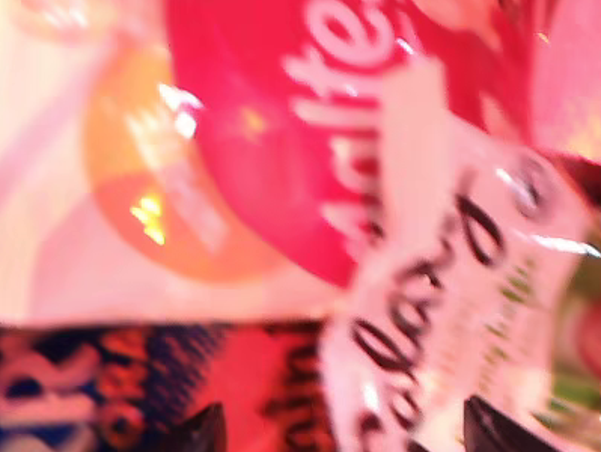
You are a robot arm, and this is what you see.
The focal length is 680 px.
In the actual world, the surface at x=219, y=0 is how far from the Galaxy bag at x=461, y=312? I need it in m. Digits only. 0.078
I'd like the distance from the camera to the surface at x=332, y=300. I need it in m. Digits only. 0.132
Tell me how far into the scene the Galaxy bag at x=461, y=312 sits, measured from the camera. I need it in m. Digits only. 0.142
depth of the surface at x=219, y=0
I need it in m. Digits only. 0.128
